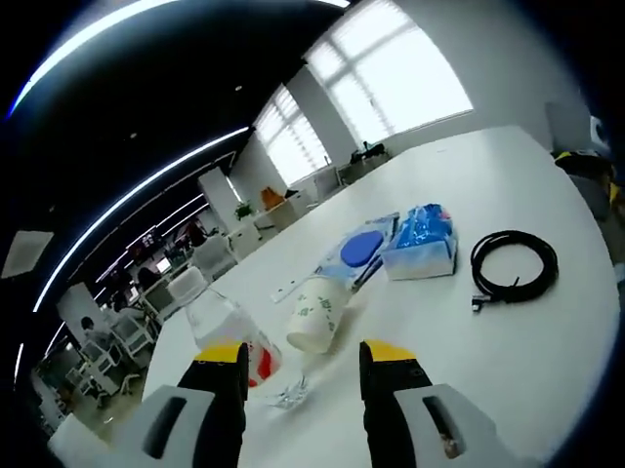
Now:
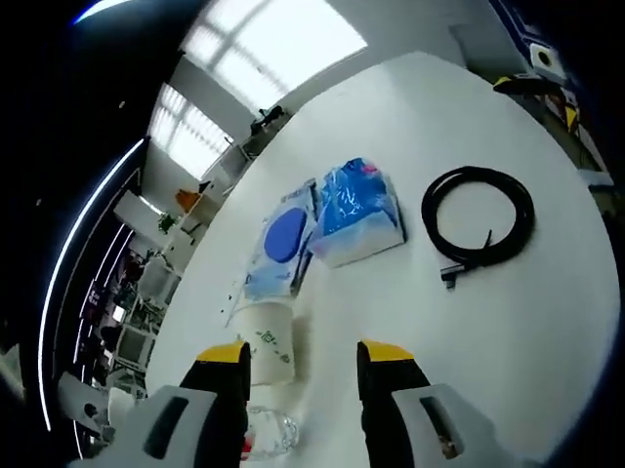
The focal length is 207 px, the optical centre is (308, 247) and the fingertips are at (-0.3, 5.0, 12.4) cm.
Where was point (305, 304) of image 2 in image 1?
[360, 301]
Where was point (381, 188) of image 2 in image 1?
[448, 231]
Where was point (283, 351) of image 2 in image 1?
[333, 321]
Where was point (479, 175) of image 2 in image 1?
[523, 240]
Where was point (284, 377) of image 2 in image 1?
[322, 345]
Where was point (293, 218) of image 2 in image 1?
[371, 238]
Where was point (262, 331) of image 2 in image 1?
[324, 299]
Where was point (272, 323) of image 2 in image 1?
[334, 296]
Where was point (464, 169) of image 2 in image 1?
[512, 232]
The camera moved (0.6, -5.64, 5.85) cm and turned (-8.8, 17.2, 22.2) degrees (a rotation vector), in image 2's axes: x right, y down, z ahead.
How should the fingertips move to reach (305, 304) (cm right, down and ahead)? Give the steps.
In image 1: (360, 301)
Lens distortion: small
With the camera's turn undone = (360, 301) rotated by (8.8, -17.2, -22.2) degrees = (307, 257)
Shift in y = 257 − 304 = -47 px
Pixels from centre = 257 − 247 = 10 px
Depth = (focal length × move down − pixels from centre × move ahead) / shift = (207 × (-5.64) − 10 × 5.85) / (-47) = (-1167.48 − 58.5) / (-47) = -1225.98 / (-47) = 26.1 cm
Right of the camera ≈ -0.3 cm
Down from the camera ≈ 7.4 cm
Offset = (right, down, depth) − fingertips = (-0.3, 7.4, 26.1) − (-0.3, 5.0, 12.4) = (0.0, 2.4, 13.7) cm
If I closed now, would that point be between the fingertips? no
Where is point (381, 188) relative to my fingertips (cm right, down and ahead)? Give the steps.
In image 1: (448, 231)
Lens distortion: too large to triangulate
Depth by eye ≈ 23.3 cm
Right of the camera ≈ 8.9 cm
Down from the camera ≈ -7.1 cm
Offset = (right, down, depth) − fingertips = (8.9, -7.1, 23.3) − (-0.3, 5.0, 12.4) = (9.2, -12.1, 10.9) cm
If I closed now, would that point be between the fingertips? no
